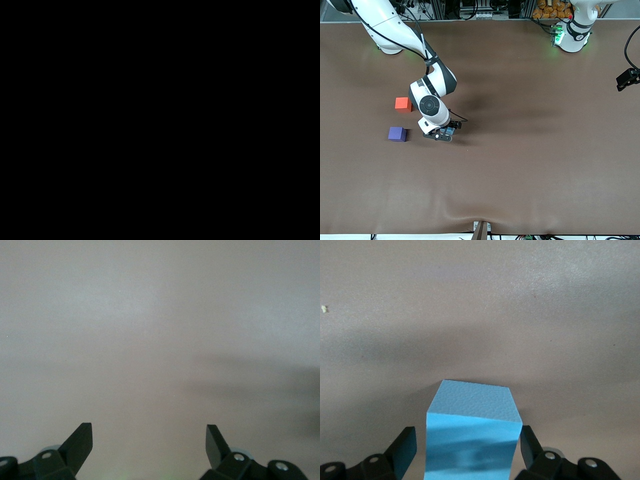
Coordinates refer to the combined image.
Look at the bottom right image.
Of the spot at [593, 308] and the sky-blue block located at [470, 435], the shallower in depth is the sky-blue block located at [470, 435].
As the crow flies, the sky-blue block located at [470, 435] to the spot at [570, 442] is 123 millimetres.
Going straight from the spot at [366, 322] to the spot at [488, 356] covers 104 millimetres.
